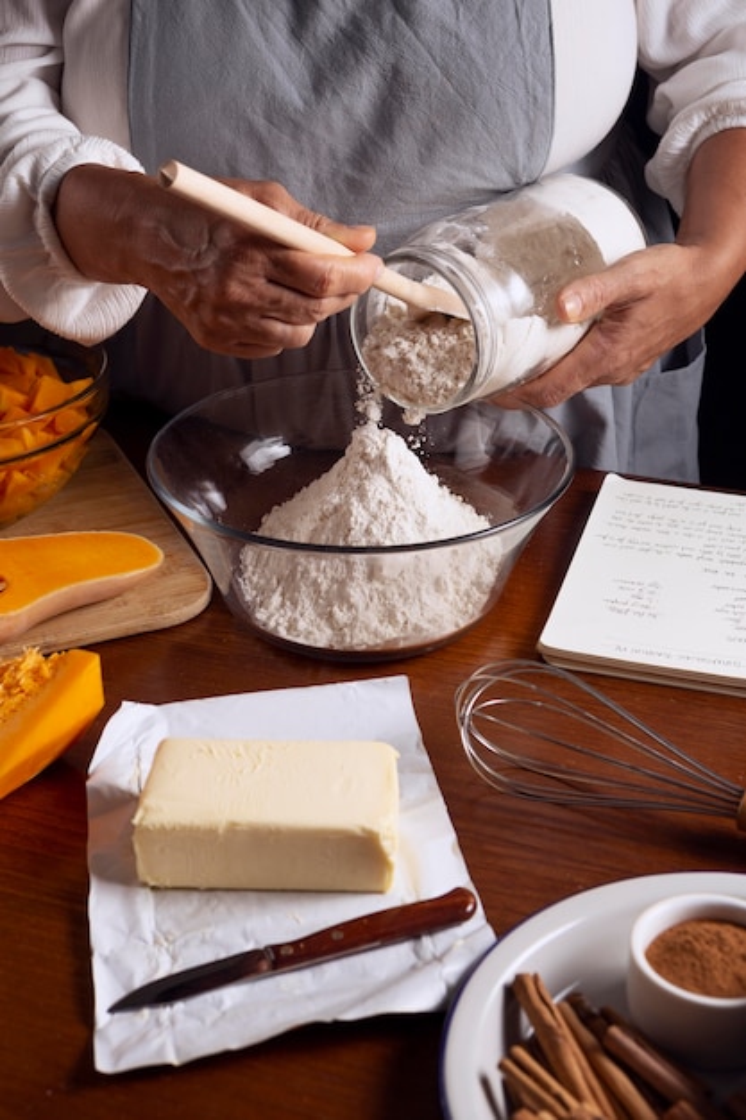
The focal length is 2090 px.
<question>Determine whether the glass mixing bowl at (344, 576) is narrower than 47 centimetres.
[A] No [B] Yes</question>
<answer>[B]</answer>
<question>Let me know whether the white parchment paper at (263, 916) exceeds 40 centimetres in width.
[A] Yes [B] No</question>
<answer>[B]</answer>
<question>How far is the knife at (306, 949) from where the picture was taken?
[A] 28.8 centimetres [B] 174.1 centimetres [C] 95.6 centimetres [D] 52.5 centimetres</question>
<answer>[C]</answer>
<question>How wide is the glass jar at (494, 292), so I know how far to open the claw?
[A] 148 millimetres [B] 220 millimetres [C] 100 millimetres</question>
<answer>[C]</answer>
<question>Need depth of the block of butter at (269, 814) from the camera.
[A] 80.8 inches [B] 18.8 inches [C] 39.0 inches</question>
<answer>[C]</answer>
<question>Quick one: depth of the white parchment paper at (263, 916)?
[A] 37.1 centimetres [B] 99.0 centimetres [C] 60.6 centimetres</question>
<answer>[B]</answer>
